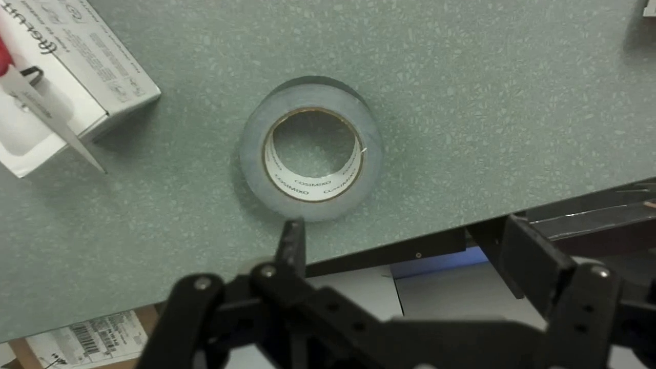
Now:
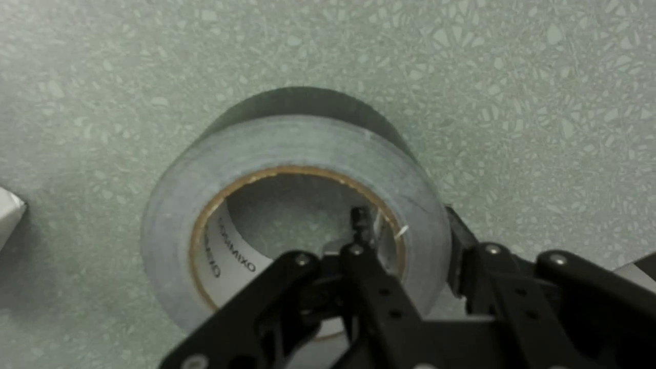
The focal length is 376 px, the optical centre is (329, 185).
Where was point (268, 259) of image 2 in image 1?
[280, 165]
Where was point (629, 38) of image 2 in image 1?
[483, 103]
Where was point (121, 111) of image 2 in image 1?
[235, 61]
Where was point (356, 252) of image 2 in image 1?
on the gripper
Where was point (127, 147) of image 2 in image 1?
[230, 80]
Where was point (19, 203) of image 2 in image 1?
[159, 92]
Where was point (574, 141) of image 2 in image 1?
[451, 146]
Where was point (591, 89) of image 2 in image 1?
[463, 122]
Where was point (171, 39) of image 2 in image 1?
[275, 35]
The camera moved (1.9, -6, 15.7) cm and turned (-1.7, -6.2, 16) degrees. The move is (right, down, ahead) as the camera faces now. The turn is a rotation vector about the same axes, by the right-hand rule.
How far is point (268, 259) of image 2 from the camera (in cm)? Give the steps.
Same point in image 1: (280, 165)
Lens distortion: small
With the camera's turn undone = (280, 165) rotated by (1.7, 6.2, -16) degrees = (315, 163)
Parallax in y = 163 - 259 = -96 px
Pixels from centre = 163 - 185 = -22 px
Depth = (focal length * move down - pixels from centre * move ahead) / parallax = (376 * (-6) - (-22) * 15.7) / (-96) = (-2256 - (-345.4)) / (-96) = -1910.6 / (-96) = 19.9 cm
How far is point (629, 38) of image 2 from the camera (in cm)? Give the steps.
Same point in image 1: (483, 103)
Lens distortion: small
With the camera's turn undone = (483, 103) rotated by (1.7, 6.2, -16) degrees = (501, 40)
Parallax in x = 501 - 629 = -128 px
Pixels from centre = 501 - 329 = 172 px
Depth = (focal length * move right - pixels from centre * move ahead) / parallax = (376 * 1.9 - 172 * 15.7) / (-128) = (714.4 - 2700.4) / (-128) = -1986 / (-128) = 15.5 cm
